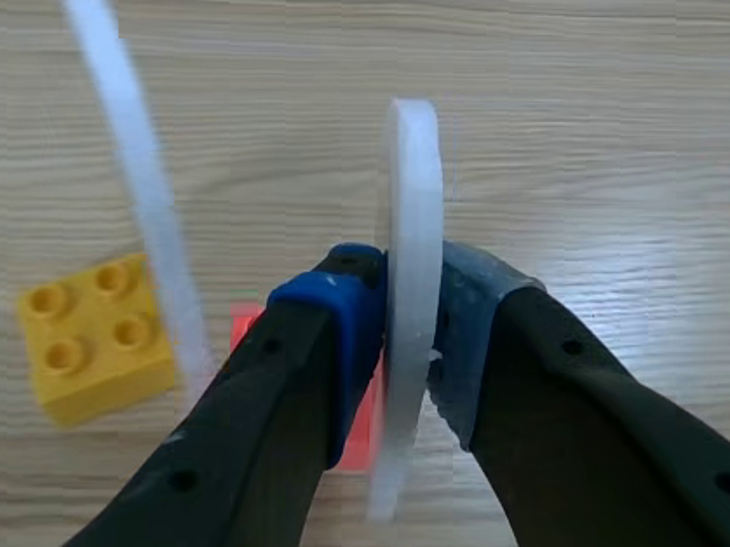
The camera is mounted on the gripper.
> At which pixel can you see a yellow brick, and how far away, in meters?
(93,335), 0.162 metres
> Tell me the distance from the viewpoint to point (460,141). I need it in meters.
0.241 metres.
> How far is it from point (11,471) over to point (708,213) (meters)?
0.231 metres.
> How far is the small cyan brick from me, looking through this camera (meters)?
I can't spot any small cyan brick.
